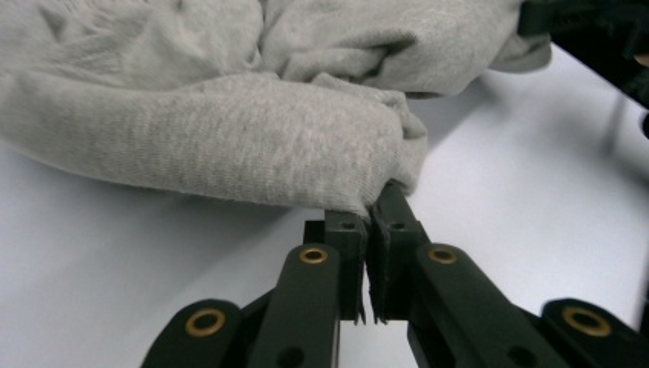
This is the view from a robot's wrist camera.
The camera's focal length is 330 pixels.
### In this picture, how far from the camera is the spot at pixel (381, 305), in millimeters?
82 mm

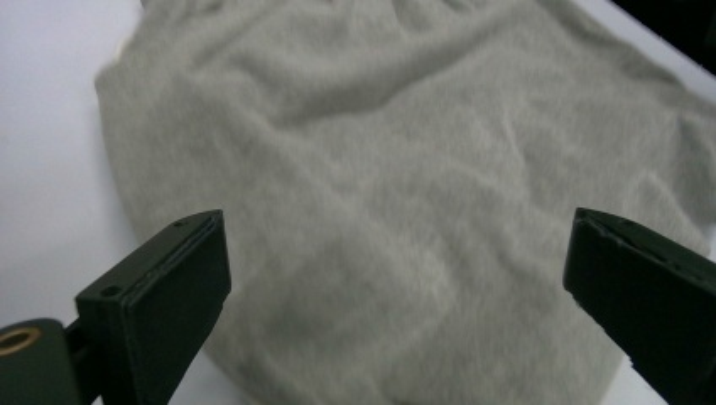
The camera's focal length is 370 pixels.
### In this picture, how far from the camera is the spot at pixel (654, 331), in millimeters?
69 mm

